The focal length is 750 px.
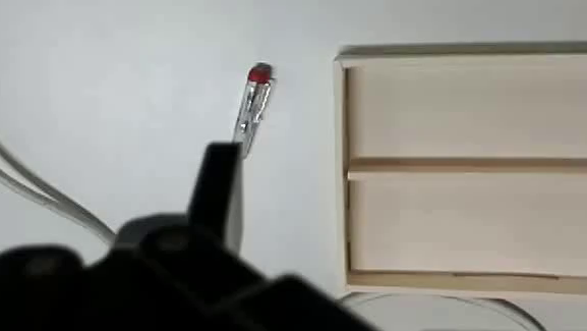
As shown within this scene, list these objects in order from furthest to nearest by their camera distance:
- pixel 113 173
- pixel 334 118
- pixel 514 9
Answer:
pixel 113 173, pixel 334 118, pixel 514 9

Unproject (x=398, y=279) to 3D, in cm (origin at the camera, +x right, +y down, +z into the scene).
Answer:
(8.2, 8.8, 59.3)

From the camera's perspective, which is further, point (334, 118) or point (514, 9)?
point (334, 118)

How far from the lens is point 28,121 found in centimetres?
60.3

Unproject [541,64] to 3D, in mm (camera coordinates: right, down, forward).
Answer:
(181, -73, 536)

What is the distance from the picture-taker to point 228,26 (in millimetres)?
560

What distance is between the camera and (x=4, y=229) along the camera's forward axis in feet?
2.075

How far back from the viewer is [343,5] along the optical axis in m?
0.545

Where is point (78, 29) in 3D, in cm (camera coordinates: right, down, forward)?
(-16.6, -10.6, 57.4)

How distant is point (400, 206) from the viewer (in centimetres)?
58.3

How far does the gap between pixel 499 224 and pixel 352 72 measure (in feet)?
0.534

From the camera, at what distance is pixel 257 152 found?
0.587 meters

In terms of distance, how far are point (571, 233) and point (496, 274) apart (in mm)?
65

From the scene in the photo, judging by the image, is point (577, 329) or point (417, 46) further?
point (577, 329)

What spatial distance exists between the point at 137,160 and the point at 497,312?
1.012 ft

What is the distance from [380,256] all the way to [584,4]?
244 millimetres

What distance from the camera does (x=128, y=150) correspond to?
600 mm

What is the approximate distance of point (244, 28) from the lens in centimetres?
55.8

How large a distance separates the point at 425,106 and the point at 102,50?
25.3 centimetres

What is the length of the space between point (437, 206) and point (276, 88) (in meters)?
0.154

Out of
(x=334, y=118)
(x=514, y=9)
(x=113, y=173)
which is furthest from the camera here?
(x=113, y=173)

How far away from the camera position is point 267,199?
598 mm
